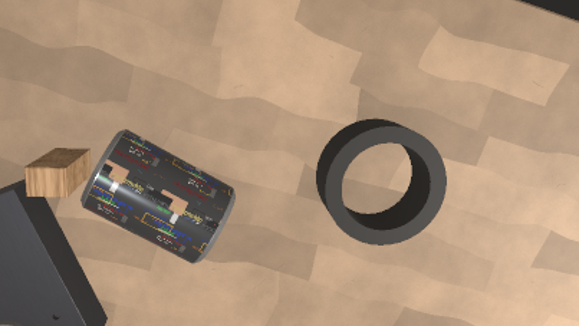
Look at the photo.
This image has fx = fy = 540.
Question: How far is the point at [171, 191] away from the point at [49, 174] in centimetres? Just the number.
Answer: 9.1

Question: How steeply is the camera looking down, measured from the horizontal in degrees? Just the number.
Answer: 76

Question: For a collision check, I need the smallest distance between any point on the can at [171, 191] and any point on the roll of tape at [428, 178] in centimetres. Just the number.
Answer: 7.5

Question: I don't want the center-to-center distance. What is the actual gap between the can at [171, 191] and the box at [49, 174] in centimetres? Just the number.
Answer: 0.7

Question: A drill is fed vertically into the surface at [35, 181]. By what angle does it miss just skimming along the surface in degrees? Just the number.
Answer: 90

